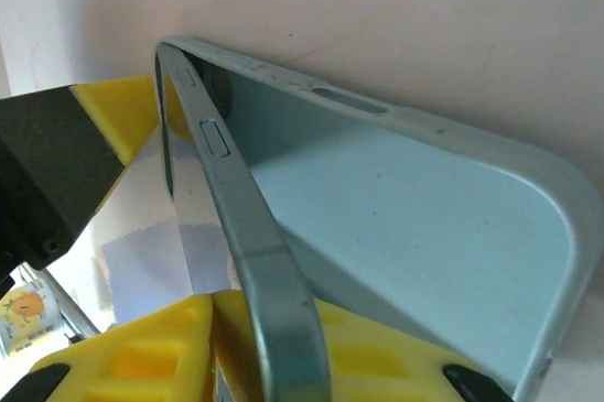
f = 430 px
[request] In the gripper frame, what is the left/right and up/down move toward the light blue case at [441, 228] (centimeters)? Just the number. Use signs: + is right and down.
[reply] (4.5, -1.0)
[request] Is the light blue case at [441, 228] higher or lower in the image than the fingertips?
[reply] higher
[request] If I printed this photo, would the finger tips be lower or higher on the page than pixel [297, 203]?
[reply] lower
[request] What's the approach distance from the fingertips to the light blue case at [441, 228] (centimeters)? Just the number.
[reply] 1.9
